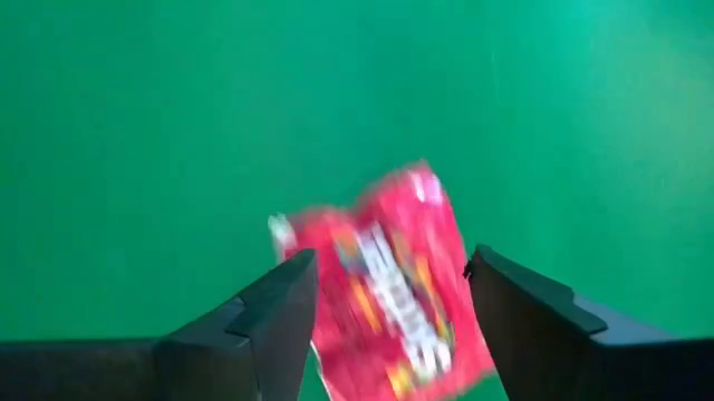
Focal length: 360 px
### sideways + vertical offset from gripper axis to the red packet at (384, 283)
A rough figure will do.
0 centimeters to the left, then 2 centimeters down

### Approach-axis distance from fingertips to the red packet at (384, 283), please. A rough figure will do.
approximately 2 centimeters

